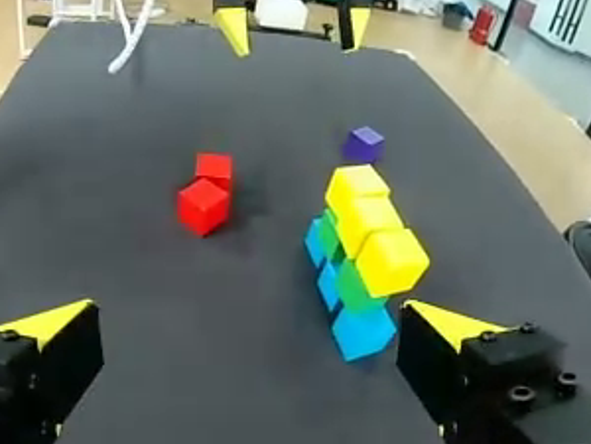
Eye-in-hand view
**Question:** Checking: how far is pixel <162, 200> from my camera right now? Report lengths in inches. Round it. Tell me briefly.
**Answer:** Pixel <162, 200> has a depth from the camera of 14 inches.

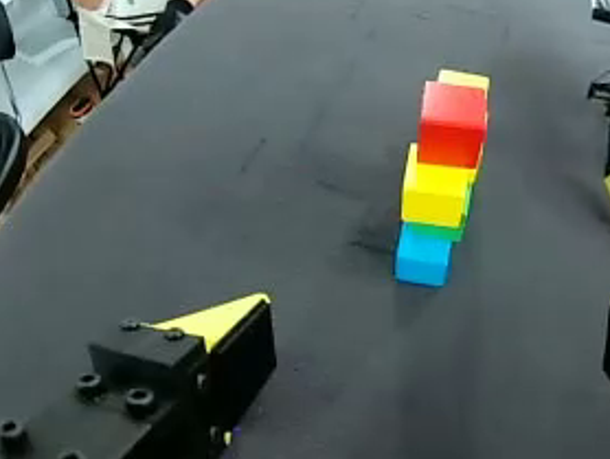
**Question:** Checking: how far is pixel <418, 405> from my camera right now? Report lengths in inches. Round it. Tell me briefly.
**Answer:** Pixel <418, 405> has a depth from the camera of 10 inches.

